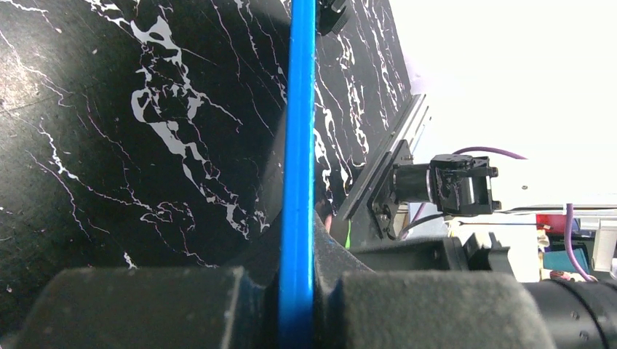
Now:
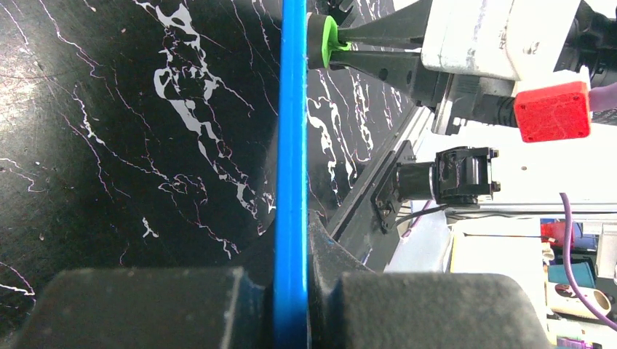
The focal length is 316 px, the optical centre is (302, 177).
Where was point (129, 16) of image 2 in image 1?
[101, 35]
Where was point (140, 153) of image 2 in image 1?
[118, 184]
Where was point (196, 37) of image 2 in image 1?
[177, 52]
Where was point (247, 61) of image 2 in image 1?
[234, 73]
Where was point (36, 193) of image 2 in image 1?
[1, 241]
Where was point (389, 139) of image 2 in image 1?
[385, 139]
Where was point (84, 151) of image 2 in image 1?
[55, 189]
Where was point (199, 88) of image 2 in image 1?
[182, 107]
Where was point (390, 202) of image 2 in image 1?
[387, 206]
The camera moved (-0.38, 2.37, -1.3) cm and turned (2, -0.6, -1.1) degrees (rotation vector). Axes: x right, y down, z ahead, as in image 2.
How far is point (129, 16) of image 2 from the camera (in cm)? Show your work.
Match in image 1: (101, 35)
Lens distortion: small
Without the rotation = (101, 35) rotated by (-2, 0.6, 1.1) degrees = (111, 45)
Disparity in y = 45 - 16 = 29 px
Pixels from centre = 45 - 177 = -132 px
Depth = (focal length × move down - pixels from centre × move ahead) / disparity = (316 × 2.37 - (-132) × (-1.3)) / 29 = (748.92 - 171.6) / 29 = 577.32 / 29 = 19.9 cm
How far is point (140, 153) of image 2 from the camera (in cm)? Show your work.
Match in image 1: (118, 184)
Lens distortion: small
Without the rotation = (118, 184) rotated by (-2, 0.6, 1.1) degrees = (122, 191)
Disparity in y = 191 - 153 = 38 px
Pixels from centre = 191 - 177 = 14 px
Depth = (focal length × move down - pixels from centre × move ahead) / disparity = (316 × 2.37 - 14 × (-1.3)) / 38 = (748.92 - (-18.2)) / 38 = 767.12 / 38 = 20.2 cm
